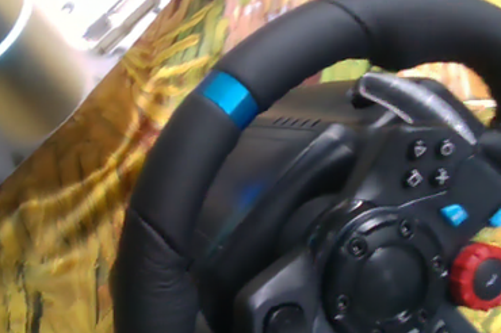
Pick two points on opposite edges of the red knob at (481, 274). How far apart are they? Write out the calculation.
Physical size ≈ 3.1 cm
Edge pixels: (473, 309), (489, 246)
Apparent size = sqrt((489 - 473)^2 + (309 - 246)^2) = 65 px
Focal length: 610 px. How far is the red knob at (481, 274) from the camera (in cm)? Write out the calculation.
Distance = focal length * physical size / apparent size = 610 * 3.1 / 65 = 29.1 cm
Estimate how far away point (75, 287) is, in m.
0.494
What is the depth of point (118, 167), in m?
0.523
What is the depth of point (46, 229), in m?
0.505
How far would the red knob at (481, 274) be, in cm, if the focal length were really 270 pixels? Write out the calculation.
Distance = focal length * physical size / apparent size = 270 * 3.1 / 65 = 12.9 cm
